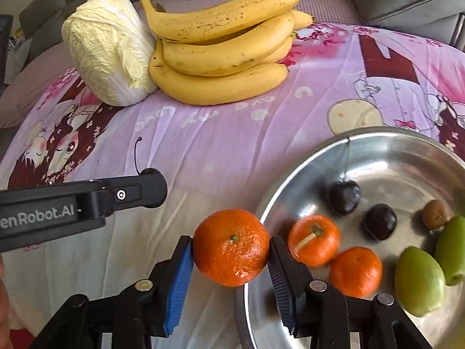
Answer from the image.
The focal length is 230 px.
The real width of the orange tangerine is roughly 4 centimeters.
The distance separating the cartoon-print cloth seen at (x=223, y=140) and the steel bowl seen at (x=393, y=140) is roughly 16 centimeters.
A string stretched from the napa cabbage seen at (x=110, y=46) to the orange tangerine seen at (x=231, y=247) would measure 25 centimeters.
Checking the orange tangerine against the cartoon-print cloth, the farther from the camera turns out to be the cartoon-print cloth.
